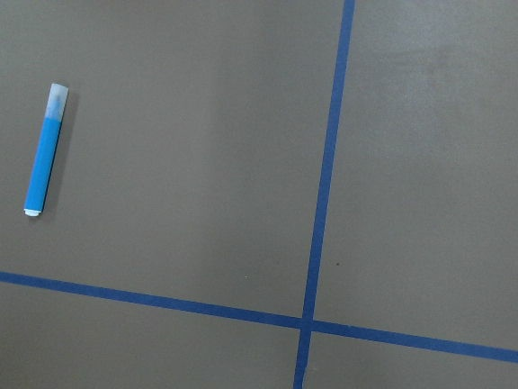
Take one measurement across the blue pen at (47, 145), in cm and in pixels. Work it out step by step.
Physical span ≈ 13.2 cm
Opposite edges: (32, 215), (60, 86)
Span in pixels = √((60 − 32)² + (215 − 86)²) = 132 px
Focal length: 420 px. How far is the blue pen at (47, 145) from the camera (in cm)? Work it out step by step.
Distance = focal length × physical span / span in pixels = 420 × 13.2 / 132 = 42.0 cm
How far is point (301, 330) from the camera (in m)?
0.373
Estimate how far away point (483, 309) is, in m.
0.353
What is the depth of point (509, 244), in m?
0.354
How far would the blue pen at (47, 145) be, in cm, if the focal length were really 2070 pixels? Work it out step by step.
Distance = focal length × physical span / span in pixels = 2070 × 13.2 / 132 = 207.0 cm
